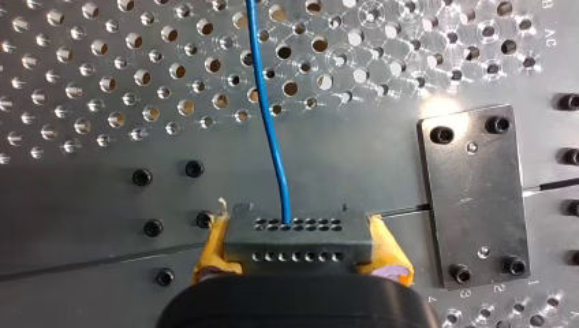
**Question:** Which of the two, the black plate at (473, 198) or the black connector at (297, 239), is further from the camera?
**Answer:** the black plate

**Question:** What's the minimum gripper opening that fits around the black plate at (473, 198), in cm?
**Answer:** around 4.9cm

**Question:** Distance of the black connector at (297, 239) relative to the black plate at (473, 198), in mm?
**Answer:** around 156mm

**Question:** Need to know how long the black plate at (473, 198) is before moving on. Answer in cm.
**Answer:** around 9.9cm

